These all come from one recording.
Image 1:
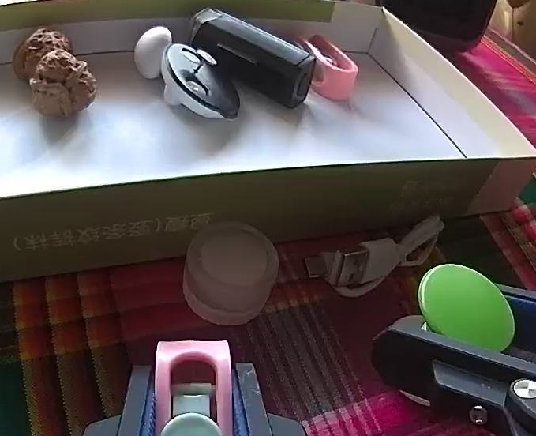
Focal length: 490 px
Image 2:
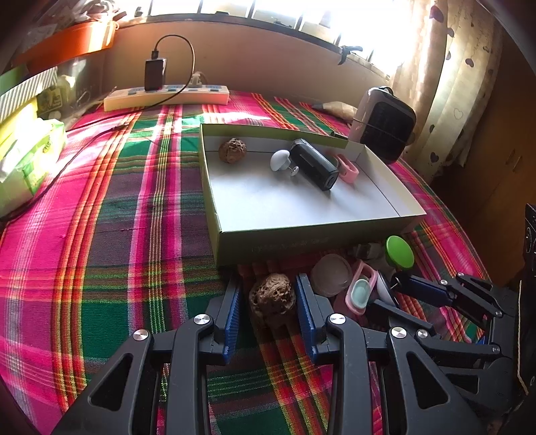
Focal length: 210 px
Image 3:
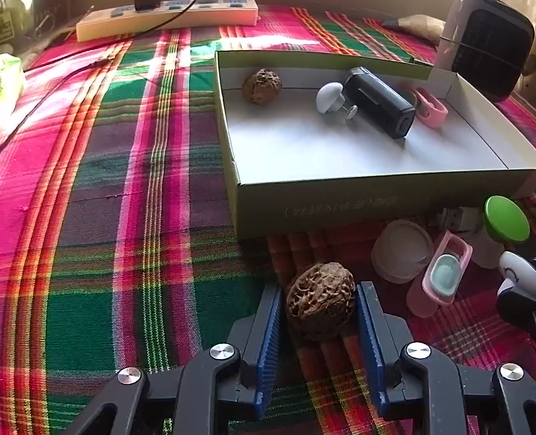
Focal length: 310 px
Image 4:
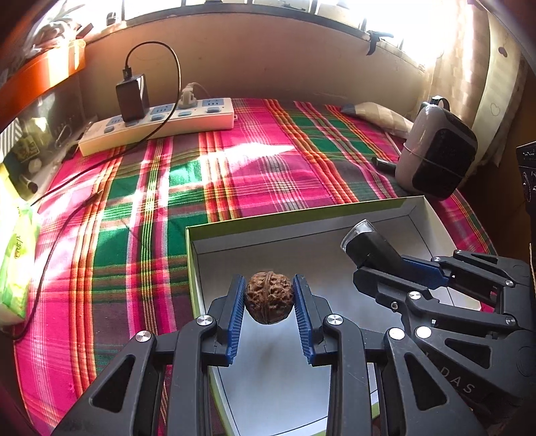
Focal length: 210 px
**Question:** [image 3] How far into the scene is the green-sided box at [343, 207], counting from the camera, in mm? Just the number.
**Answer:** 142

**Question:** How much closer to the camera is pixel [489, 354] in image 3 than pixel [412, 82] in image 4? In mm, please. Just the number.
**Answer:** 274

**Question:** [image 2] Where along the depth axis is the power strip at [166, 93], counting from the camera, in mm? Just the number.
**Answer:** 284

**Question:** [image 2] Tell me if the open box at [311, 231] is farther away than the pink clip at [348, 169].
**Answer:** no

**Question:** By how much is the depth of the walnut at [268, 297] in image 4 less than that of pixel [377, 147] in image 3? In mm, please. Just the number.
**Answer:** 100

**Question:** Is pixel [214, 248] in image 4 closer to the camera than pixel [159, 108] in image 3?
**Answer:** yes

